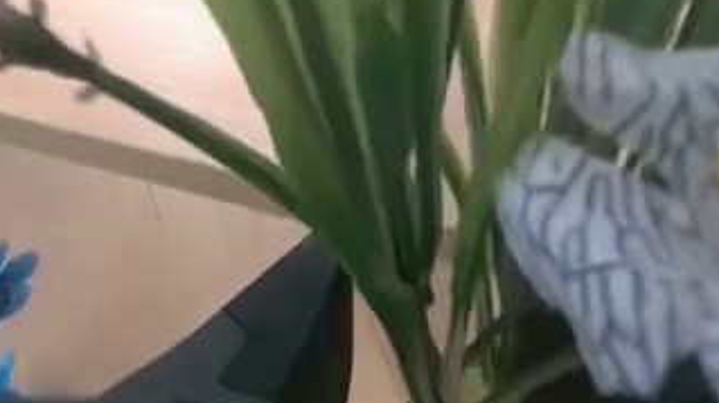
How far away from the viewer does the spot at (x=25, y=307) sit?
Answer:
About 0.304 m.
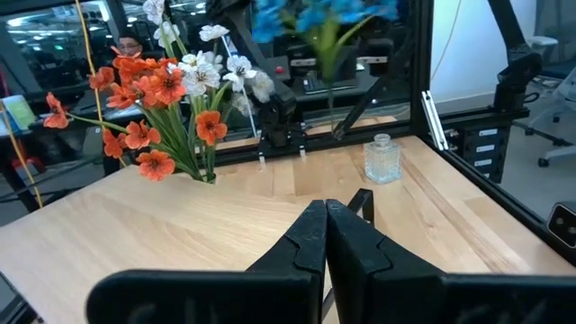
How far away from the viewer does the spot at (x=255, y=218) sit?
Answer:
About 0.295 m.
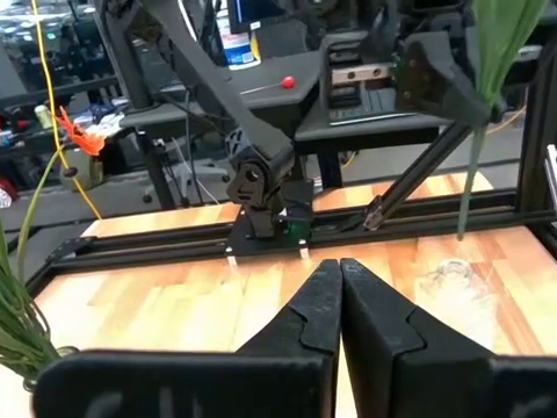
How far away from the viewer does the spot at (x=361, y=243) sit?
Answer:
About 0.530 m.
